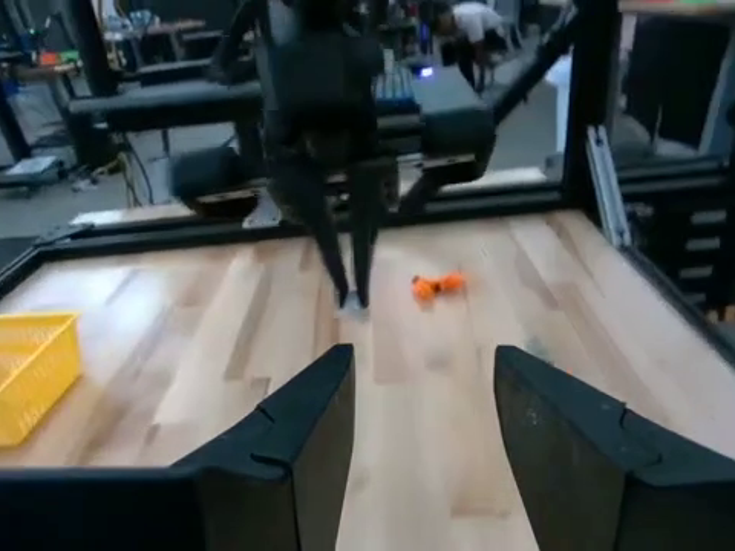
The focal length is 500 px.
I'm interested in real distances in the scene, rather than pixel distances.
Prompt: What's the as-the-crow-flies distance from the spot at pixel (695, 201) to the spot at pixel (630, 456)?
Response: 27.7 inches

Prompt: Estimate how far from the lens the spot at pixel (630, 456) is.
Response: 2.4 inches

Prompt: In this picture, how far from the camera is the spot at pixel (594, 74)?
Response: 22.1 inches

